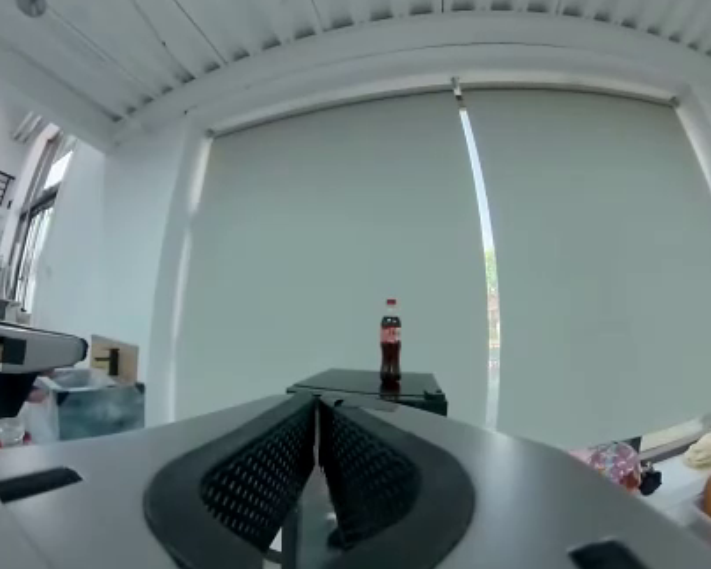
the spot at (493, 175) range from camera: 1.18 metres
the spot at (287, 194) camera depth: 1.38 metres
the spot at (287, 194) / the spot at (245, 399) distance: 1.12 metres
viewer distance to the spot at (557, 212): 1.10 metres
